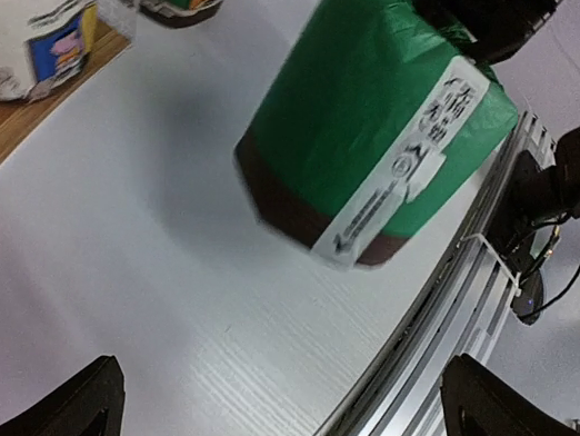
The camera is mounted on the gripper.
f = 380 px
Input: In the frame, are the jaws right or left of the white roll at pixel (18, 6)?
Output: right
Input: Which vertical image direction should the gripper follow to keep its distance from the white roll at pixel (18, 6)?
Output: down
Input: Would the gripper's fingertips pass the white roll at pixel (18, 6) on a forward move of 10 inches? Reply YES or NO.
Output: YES
